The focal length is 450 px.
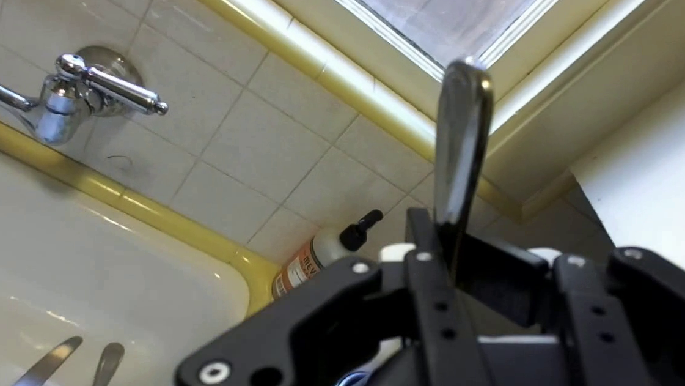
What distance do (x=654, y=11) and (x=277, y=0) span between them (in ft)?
1.153

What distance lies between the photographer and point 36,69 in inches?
17.86

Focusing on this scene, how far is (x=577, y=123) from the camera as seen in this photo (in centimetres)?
46.5

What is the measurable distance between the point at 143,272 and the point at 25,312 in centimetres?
14.6

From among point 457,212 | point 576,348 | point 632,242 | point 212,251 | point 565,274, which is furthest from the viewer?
point 212,251

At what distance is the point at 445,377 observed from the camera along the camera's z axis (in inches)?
2.94

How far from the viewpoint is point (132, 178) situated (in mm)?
536

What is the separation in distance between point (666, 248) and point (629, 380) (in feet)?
1.177

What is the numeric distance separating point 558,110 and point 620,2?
111 mm

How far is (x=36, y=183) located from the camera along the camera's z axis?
1.671 feet

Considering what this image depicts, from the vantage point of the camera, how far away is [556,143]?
18.93 inches

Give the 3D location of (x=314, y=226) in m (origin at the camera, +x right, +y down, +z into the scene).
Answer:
(-0.035, 0.041, 0.563)

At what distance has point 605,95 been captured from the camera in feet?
1.456

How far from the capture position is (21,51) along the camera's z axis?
17.48 inches

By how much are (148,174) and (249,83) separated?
178 mm

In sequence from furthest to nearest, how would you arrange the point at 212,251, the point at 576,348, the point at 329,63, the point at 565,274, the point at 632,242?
the point at 212,251, the point at 329,63, the point at 632,242, the point at 565,274, the point at 576,348

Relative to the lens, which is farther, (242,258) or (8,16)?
(242,258)

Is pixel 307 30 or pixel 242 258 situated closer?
pixel 307 30

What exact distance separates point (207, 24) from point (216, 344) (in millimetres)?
388

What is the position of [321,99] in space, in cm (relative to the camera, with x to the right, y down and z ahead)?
(-2.1, -9.5, 45.7)

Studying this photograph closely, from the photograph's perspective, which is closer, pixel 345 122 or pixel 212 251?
pixel 345 122

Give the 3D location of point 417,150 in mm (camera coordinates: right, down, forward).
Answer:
(82, -47, 486)

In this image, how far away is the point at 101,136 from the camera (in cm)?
50.1
